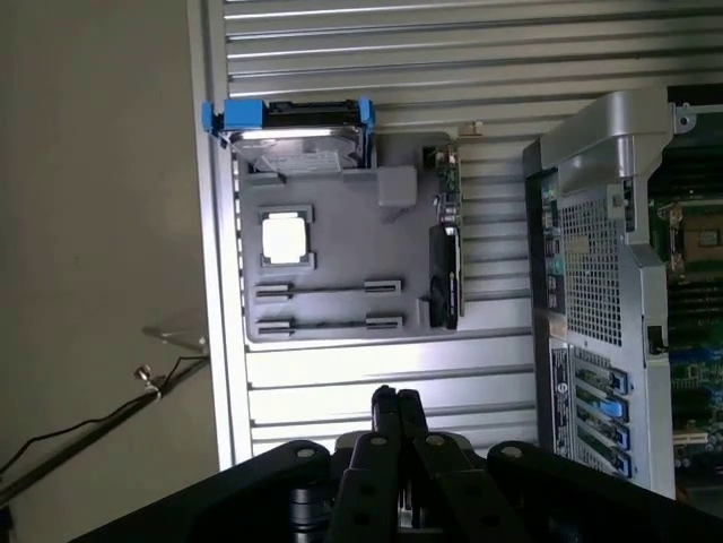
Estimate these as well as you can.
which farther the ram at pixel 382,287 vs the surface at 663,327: ram at pixel 382,287
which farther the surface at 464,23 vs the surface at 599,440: surface at 464,23
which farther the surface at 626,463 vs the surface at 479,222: surface at 479,222
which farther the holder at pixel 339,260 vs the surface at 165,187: surface at 165,187
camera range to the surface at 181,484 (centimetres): 131.0
